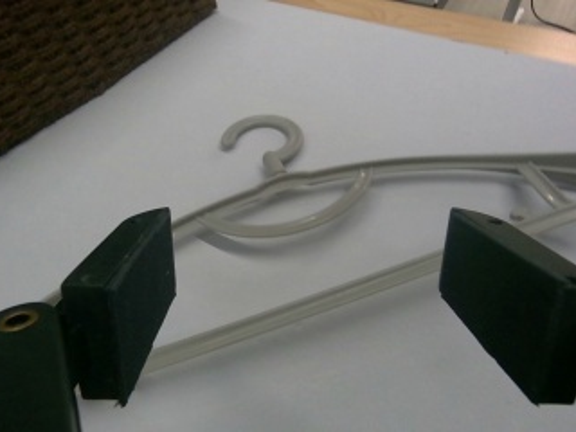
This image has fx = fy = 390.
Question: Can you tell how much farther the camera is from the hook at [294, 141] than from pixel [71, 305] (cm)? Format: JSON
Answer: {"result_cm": 24.4}

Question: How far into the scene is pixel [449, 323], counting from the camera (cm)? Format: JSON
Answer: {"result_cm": 21.7}

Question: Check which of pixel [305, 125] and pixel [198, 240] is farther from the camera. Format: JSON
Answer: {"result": "pixel [305, 125]"}

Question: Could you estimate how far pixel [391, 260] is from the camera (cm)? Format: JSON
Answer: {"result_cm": 24.2}

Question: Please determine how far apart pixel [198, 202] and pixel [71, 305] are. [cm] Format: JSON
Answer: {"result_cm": 21.6}

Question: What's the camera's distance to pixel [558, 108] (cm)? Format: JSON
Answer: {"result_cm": 31.9}

